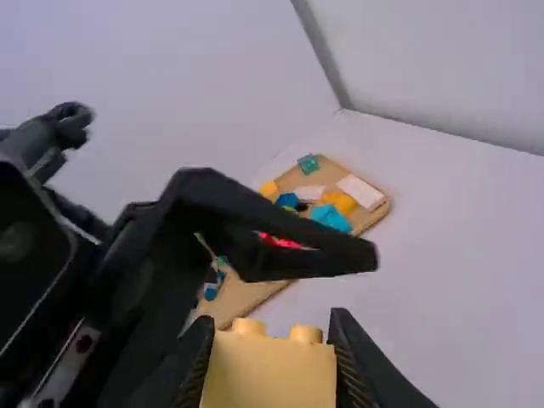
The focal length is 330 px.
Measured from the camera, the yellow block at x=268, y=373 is 0.08m away.
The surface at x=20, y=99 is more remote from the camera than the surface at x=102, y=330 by 0.49m.
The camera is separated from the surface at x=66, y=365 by 0.10m.
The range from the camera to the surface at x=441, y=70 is 0.48m.
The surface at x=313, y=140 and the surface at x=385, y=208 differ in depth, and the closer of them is the surface at x=385, y=208.
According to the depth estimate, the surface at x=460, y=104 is 0.49m from the camera.
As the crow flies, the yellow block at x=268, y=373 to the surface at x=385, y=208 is 0.40m.
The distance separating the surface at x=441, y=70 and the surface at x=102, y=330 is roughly 0.54m.
